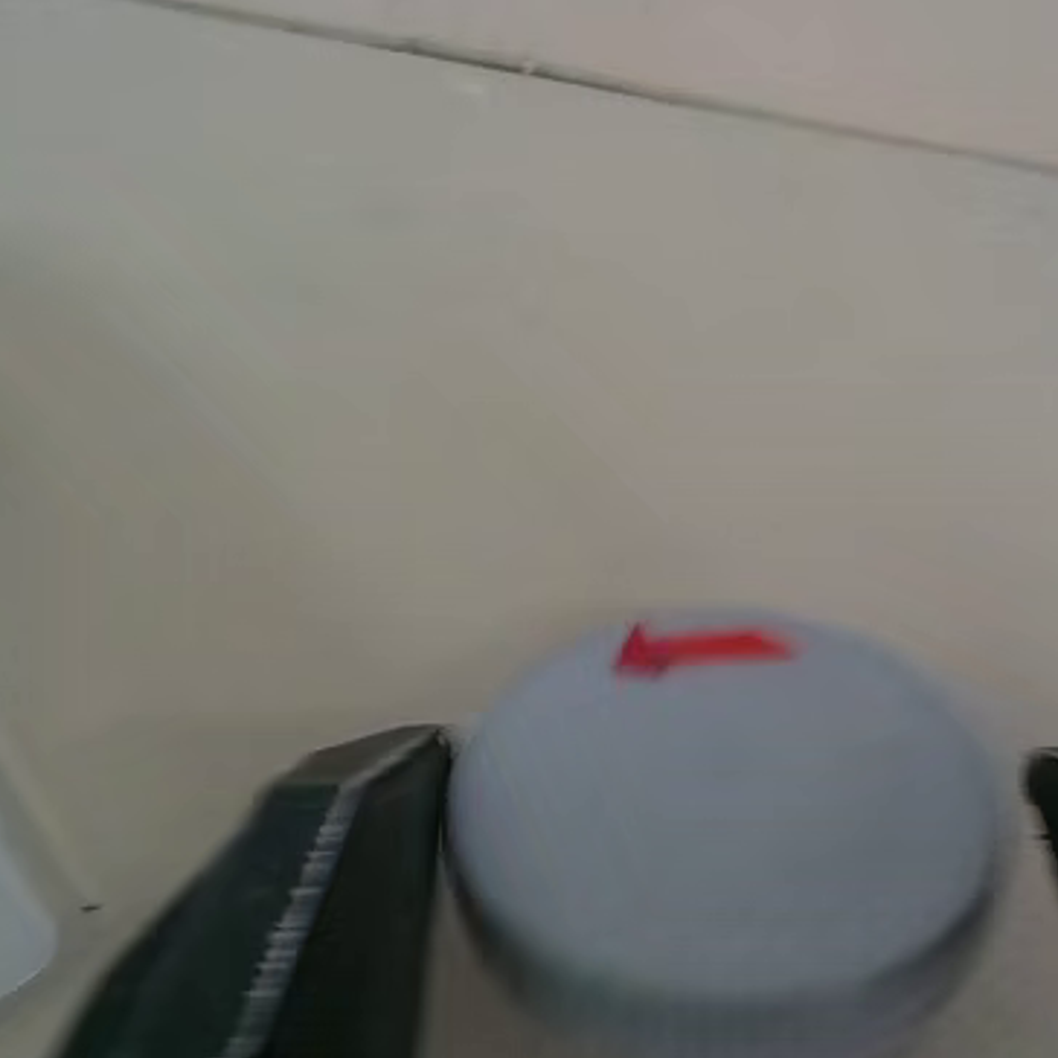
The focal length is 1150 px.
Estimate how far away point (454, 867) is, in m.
0.09
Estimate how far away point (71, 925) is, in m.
0.11
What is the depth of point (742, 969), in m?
0.08
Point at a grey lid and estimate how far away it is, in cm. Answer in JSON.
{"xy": [731, 861], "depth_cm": 8.8}
